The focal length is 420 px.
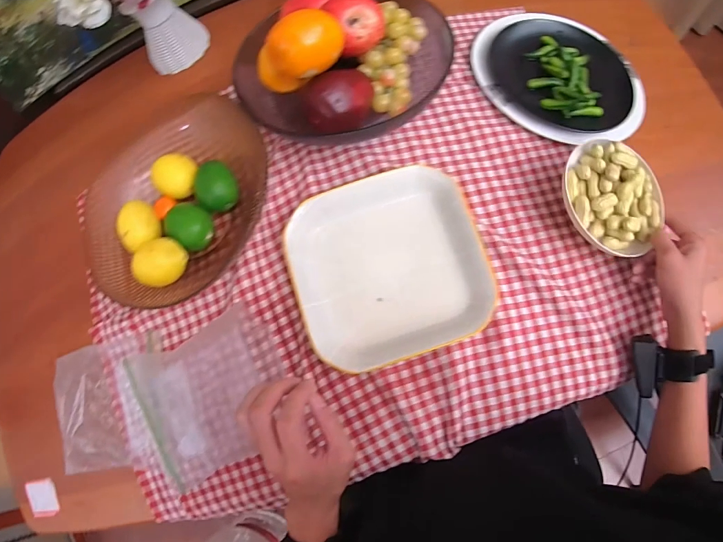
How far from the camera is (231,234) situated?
511mm

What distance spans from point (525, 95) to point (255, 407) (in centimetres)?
48.5

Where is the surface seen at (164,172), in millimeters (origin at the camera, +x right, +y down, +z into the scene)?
(-259, -132, 500)

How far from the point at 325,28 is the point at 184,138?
29.2cm

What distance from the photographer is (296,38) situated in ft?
1.17

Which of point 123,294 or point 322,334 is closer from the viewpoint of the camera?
point 322,334

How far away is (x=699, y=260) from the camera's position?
354 millimetres

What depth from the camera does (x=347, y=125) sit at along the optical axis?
423 mm

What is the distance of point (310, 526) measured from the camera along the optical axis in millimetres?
336

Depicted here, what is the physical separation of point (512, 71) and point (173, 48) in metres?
0.52

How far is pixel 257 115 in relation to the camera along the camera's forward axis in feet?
1.46

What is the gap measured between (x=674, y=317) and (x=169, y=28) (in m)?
0.80

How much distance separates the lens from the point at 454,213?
455mm

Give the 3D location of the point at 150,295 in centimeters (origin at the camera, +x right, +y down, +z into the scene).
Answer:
(-27.3, 2.5, 49.6)

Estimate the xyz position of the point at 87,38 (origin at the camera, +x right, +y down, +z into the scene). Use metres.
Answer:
(-0.579, -0.485, 0.633)

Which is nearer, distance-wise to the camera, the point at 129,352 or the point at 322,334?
the point at 322,334

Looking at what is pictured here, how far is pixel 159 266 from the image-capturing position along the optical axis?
44.6cm

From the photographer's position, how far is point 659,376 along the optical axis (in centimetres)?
37.1

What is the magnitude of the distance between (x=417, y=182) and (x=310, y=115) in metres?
0.14

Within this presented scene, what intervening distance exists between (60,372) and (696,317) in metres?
0.82
